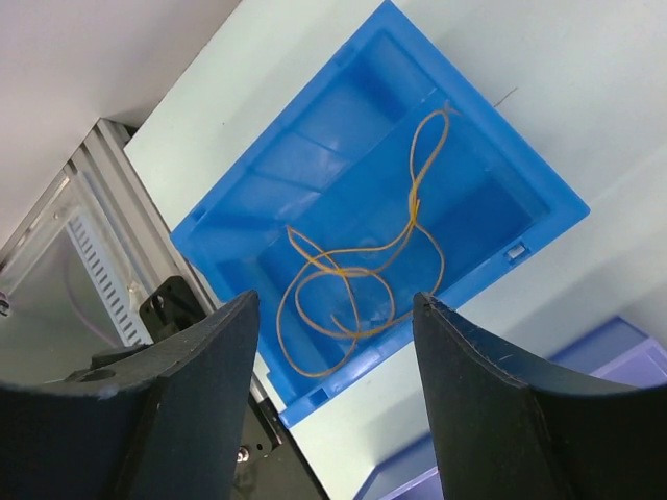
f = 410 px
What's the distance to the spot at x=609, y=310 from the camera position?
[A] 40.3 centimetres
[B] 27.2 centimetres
B
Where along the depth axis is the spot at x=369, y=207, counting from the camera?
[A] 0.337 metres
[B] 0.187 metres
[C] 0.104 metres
A
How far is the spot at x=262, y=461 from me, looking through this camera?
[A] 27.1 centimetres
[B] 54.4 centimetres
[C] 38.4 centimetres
C
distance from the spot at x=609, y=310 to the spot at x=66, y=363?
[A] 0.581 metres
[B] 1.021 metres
A
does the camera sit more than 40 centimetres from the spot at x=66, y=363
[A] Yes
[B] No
A
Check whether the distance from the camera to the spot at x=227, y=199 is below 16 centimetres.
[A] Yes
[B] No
B
